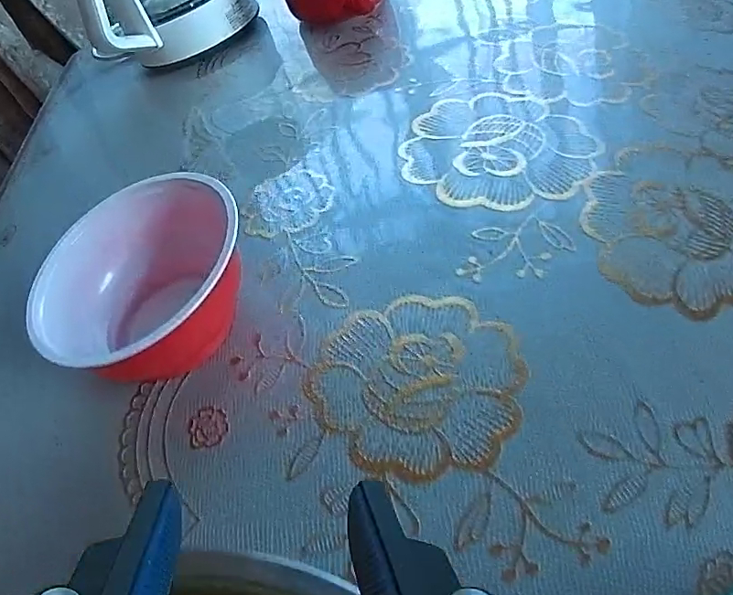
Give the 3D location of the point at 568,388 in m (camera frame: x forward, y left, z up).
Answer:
(0.210, -0.081, -0.034)

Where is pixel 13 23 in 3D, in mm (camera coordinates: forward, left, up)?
(692, 537, 461)

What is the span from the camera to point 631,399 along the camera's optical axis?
0.658ft

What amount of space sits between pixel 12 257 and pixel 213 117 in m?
0.193

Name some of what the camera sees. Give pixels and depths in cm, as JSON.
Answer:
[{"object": "grey metal bowl", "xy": [267, 584], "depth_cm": 13.9}, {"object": "flowered glossy cover", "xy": [597, 218], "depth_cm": 25.8}]

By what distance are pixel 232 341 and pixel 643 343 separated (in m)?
0.188

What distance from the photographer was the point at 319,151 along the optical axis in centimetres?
34.3

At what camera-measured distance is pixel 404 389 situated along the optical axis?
228 millimetres

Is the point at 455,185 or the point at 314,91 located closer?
the point at 455,185

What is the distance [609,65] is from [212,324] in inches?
12.06

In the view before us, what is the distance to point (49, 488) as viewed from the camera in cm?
23.5

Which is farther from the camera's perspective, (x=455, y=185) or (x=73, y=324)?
(x=455, y=185)

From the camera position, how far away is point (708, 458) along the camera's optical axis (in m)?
0.178

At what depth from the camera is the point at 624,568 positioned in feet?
0.535

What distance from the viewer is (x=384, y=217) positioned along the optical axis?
293mm

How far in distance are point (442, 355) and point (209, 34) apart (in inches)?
15.43

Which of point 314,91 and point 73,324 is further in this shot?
point 314,91

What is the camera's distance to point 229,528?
20.5 cm
